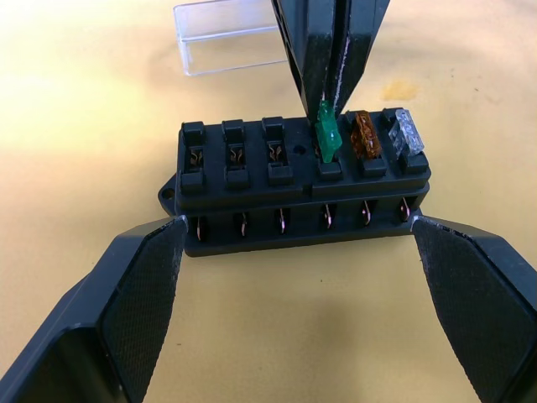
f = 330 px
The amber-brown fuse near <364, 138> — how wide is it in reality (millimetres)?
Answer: 10 mm.
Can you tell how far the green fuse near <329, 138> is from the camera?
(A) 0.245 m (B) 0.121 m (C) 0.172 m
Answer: (B) 0.121 m
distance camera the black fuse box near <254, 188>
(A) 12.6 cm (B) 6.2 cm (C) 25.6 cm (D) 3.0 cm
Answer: (A) 12.6 cm
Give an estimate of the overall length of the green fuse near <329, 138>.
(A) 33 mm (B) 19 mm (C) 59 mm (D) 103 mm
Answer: (B) 19 mm
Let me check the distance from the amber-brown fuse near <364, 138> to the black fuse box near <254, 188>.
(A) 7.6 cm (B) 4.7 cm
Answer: (B) 4.7 cm
